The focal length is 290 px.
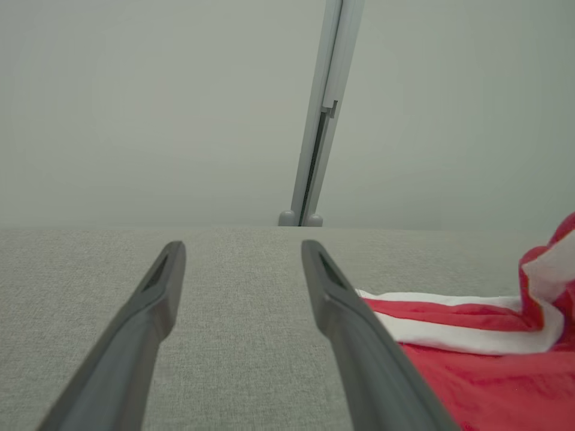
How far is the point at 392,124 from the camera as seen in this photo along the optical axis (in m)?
0.69

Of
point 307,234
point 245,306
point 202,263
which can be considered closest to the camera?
point 245,306

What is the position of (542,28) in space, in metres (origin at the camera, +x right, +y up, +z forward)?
(0.520, 0.383, 0.649)

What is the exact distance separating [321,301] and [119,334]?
53mm

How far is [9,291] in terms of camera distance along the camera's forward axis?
0.23 m

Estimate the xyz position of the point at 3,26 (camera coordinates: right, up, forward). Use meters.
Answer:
(-0.502, 0.341, 0.454)

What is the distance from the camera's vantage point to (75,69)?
513 millimetres

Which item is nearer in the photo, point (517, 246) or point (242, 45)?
point (517, 246)

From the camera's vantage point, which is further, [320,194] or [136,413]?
[320,194]

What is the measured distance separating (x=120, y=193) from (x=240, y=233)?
0.42 metres

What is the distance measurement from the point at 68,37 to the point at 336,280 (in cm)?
66.9

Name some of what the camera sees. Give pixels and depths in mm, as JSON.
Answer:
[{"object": "grey post", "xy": [318, 119], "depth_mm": 667}, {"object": "garment", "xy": [496, 353], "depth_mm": 235}]

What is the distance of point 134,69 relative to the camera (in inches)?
21.17

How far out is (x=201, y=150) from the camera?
63.8cm

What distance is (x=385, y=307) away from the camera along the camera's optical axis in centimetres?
26.8

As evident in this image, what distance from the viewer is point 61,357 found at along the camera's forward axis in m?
0.18

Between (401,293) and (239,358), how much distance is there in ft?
0.57

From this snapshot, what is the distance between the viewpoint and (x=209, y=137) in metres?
0.63
